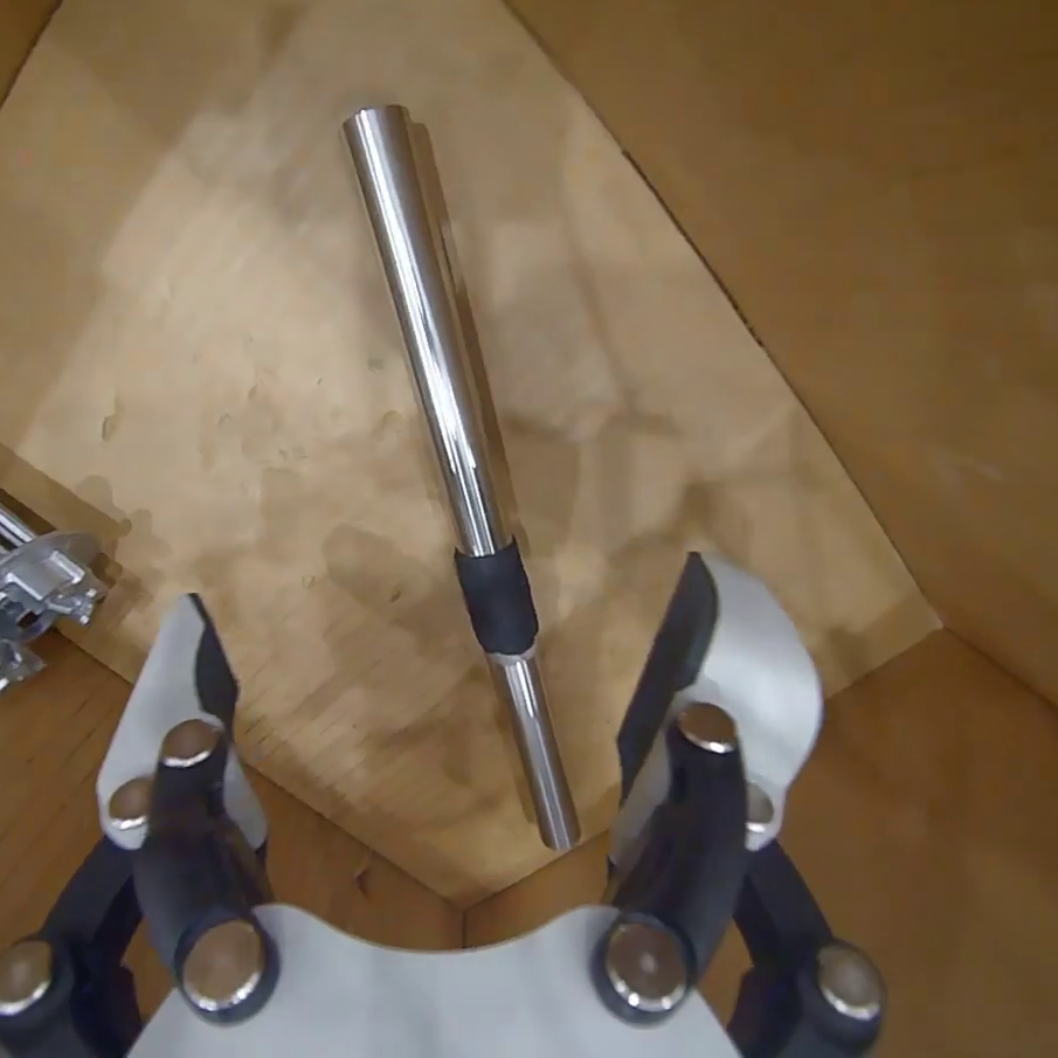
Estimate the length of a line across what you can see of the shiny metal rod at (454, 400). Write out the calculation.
Physical size ≈ 24.0 cm
Edge pixels: (380, 109), (569, 848)
Apparent size = √((569 - 380)² + (848 - 109)²) = 763 px
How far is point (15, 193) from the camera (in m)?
0.146
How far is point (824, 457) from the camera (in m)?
0.172
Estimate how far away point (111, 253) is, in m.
0.152
